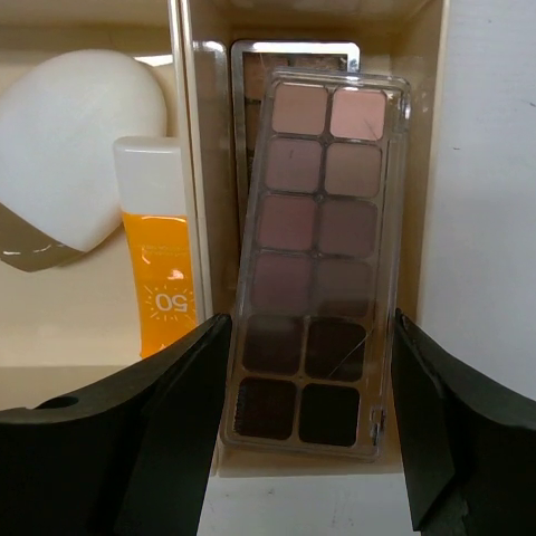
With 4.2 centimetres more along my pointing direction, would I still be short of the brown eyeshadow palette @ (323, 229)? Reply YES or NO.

NO

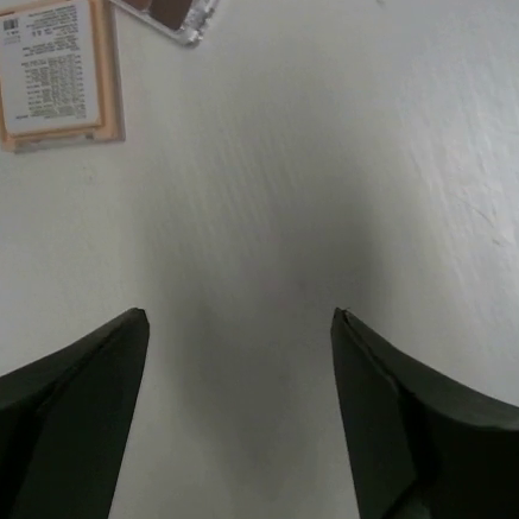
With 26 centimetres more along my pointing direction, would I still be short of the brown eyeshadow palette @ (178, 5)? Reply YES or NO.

NO

